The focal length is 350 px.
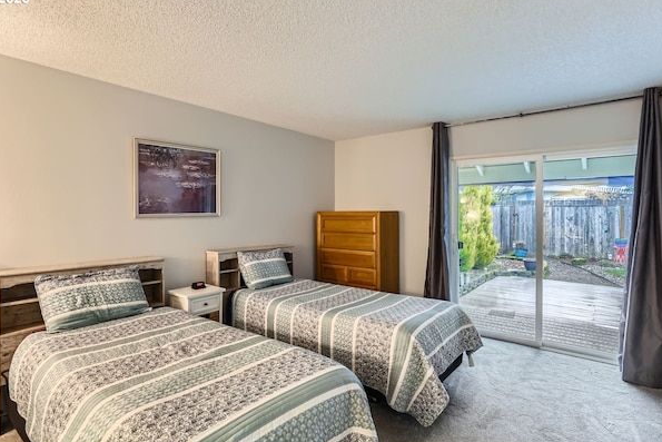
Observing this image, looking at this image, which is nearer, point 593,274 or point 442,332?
point 442,332

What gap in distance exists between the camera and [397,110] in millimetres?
3527

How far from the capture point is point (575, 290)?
11.7 feet

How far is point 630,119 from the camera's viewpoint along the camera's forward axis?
3.08 m

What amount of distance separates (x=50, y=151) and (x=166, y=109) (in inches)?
38.2

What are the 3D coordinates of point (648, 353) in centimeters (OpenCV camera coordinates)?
(251, 105, 274)

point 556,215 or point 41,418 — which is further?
point 556,215

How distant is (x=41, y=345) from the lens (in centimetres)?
201

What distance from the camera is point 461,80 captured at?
108 inches

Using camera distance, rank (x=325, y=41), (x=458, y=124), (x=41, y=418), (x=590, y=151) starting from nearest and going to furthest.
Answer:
(x=41, y=418) → (x=325, y=41) → (x=590, y=151) → (x=458, y=124)

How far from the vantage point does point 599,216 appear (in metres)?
3.40

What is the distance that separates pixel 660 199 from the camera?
272cm

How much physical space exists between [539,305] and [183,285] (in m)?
3.56

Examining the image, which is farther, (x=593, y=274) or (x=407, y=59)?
(x=593, y=274)

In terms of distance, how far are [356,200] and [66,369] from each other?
3623 millimetres

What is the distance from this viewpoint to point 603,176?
3.37 metres

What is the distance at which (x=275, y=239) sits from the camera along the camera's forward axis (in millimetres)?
4196

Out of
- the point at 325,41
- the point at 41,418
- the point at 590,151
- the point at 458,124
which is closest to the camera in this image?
the point at 41,418

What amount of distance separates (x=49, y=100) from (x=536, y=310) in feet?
15.2

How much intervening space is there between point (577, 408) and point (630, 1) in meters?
2.51

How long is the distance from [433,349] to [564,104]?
2593mm

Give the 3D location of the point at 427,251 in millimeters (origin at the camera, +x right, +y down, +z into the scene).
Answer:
(1143, 356, 4142)

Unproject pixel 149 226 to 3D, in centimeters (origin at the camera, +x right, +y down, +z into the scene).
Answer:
(-158, 5, 310)
